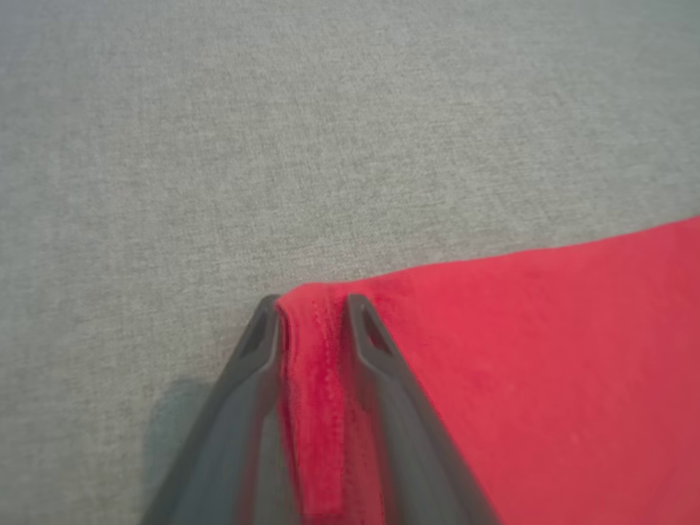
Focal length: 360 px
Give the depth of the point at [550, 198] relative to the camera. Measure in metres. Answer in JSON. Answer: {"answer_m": 0.142}
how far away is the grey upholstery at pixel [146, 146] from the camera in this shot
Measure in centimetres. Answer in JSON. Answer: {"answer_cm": 12.0}
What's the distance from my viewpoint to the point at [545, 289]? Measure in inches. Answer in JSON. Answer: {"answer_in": 4.6}
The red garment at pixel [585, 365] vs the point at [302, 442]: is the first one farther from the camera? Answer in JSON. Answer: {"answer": true}
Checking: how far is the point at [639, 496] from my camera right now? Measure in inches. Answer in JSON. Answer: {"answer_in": 3.8}
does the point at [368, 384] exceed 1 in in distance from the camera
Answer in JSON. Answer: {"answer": true}
